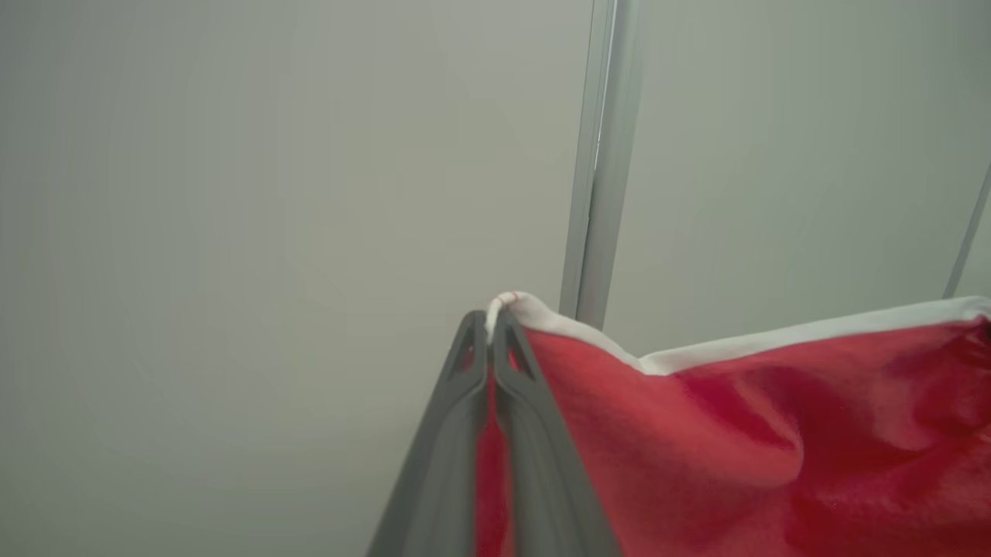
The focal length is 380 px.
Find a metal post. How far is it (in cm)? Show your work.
Location: (606, 155)
Opposite edges: (576, 158), (630, 164)
Apparent size = sqrt((630 - 576)^2 + (164 - 158)^2) = 54 px
Real size: about 6.3 cm
Depth = focal length * real size / apparent size = 380 * 6.3 / 54 = 44.3 cm
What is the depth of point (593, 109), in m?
0.41
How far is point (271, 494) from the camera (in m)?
0.41
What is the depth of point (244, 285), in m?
0.35
